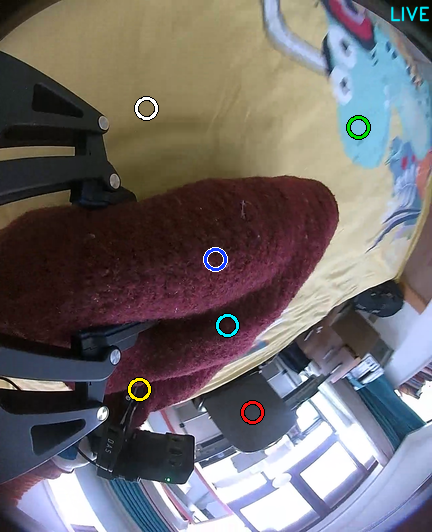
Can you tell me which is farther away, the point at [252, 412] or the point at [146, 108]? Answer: the point at [252, 412]
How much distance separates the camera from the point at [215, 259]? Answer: 0.102 meters
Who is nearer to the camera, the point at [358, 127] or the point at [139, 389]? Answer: the point at [139, 389]
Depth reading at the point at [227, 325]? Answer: 0.142 meters
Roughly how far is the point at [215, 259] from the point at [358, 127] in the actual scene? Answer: 0.410 meters
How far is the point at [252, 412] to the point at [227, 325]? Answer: 1.119 meters
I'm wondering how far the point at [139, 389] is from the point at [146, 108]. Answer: 0.256 meters
